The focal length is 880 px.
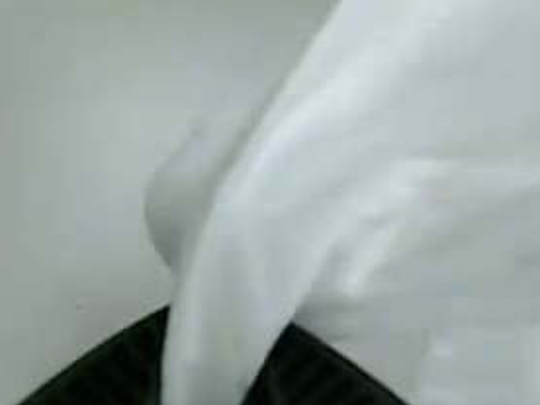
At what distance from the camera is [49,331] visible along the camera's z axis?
32.5 centimetres

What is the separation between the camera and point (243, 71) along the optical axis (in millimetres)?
300

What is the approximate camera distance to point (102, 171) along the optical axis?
1.038 ft

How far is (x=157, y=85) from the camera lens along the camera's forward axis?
309 millimetres

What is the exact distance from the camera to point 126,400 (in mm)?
111

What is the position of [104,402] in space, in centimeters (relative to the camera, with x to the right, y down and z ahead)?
(-2.0, 2.5, 10.9)

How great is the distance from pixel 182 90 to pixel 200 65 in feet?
0.035

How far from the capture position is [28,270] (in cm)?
32.6

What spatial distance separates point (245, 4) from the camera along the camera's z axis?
0.981 ft

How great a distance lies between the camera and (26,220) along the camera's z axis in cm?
32.5

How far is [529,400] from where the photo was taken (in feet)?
0.898

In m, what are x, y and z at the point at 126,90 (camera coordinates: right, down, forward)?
(-0.051, -0.039, 0.312)

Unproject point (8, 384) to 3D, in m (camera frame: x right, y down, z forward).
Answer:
(-0.098, 0.068, 0.330)
